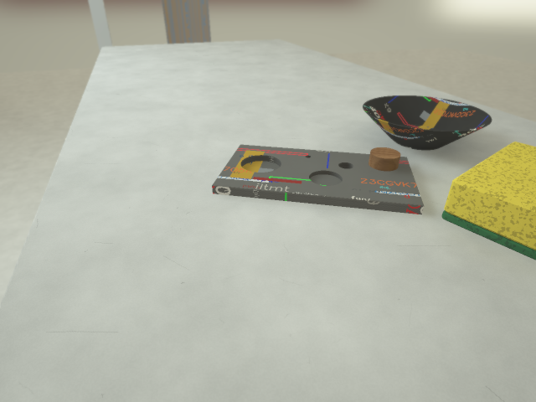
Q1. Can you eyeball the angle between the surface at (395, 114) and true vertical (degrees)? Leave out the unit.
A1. 48

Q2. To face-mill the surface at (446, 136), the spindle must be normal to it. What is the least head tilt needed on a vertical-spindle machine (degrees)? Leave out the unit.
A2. 43

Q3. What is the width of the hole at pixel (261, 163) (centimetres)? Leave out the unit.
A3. 3.8

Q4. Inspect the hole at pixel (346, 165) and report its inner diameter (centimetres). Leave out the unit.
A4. 1.4

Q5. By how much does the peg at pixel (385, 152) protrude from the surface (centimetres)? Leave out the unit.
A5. 1.2

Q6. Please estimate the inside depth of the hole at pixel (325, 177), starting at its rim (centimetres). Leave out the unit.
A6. 0.4

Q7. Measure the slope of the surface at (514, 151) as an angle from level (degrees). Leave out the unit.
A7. 0

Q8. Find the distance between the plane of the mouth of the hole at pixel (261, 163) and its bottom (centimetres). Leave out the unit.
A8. 0.6

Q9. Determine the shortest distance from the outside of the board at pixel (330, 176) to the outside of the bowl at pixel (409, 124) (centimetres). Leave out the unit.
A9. 2.4

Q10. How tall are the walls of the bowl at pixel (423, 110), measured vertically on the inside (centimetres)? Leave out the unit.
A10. 2.6

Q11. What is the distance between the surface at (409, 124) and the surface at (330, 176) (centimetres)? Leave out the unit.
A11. 17.3

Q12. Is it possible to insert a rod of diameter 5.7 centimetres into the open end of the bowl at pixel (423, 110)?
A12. Yep.

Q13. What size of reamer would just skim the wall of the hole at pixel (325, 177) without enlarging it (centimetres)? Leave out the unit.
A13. 2.9

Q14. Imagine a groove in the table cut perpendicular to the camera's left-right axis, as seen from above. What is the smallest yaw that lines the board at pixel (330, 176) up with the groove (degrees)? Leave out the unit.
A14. 79

